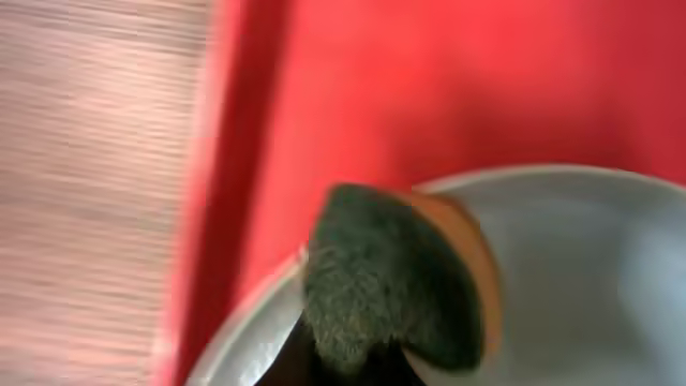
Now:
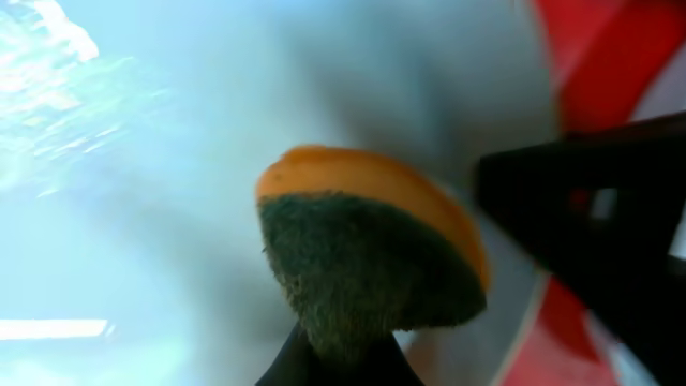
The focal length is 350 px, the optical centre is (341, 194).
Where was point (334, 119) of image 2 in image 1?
out of view
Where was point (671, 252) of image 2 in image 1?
out of view
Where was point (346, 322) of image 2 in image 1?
moved
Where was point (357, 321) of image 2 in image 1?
moved
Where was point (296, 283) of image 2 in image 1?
moved
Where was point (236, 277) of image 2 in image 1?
out of view
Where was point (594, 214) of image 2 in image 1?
moved
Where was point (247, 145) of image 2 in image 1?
out of view
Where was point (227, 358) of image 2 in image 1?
out of view
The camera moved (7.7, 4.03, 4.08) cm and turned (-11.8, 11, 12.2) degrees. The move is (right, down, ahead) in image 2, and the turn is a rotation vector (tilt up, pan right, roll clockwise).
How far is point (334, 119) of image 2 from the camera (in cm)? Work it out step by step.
Same point in image 1: out of view, so can't triangulate
Estimated depth ≈ 8.8 cm
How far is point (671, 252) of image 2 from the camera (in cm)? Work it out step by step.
Same point in image 1: out of view, so can't triangulate
Estimated depth ≈ 7.7 cm
